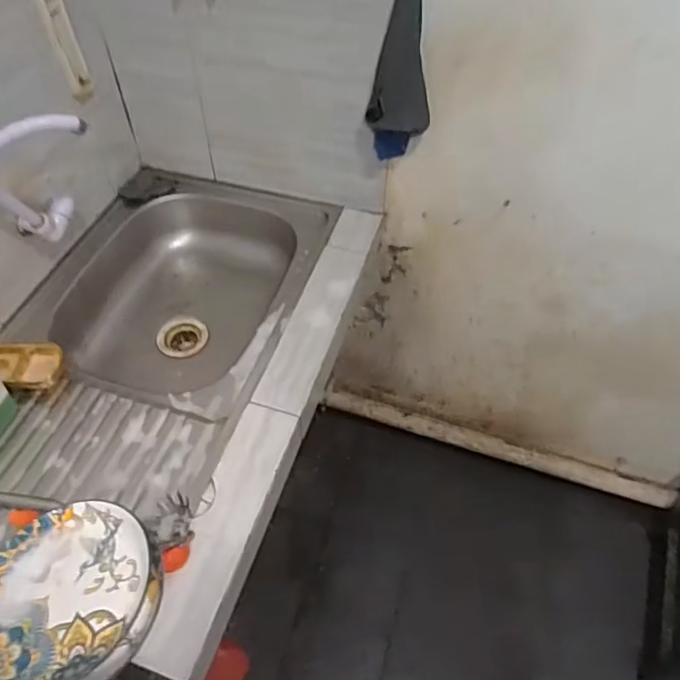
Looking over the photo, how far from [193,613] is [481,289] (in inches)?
34.99

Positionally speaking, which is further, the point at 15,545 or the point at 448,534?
the point at 448,534

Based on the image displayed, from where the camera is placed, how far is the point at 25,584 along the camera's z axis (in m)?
0.66

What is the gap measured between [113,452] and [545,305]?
93.4 cm

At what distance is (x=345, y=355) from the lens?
5.113 feet

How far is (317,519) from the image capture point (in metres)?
1.57

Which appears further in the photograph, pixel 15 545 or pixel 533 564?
pixel 533 564

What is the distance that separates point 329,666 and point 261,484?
0.83m

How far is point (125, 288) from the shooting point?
116.8cm

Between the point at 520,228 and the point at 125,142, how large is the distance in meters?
0.85

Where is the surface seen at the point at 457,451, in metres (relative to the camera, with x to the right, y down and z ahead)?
(0.341, 0.328, 1.641)

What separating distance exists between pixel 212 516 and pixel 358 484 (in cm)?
90.0

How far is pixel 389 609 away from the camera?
1.45m

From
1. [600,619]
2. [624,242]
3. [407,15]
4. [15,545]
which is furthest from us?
[600,619]

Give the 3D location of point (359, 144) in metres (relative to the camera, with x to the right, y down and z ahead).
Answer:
(0.033, -0.365, 1.050)

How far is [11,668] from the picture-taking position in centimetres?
59.3

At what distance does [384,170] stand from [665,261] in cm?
55.1

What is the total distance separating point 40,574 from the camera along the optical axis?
66.5cm

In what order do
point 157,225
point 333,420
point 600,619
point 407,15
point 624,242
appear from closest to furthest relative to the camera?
point 407,15
point 624,242
point 157,225
point 600,619
point 333,420

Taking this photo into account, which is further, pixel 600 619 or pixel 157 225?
pixel 600 619

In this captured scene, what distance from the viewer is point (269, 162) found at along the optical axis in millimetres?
1210

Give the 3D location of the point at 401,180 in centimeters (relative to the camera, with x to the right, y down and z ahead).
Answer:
(12.0, -31.4, 111.5)

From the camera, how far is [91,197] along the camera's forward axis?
1140 millimetres
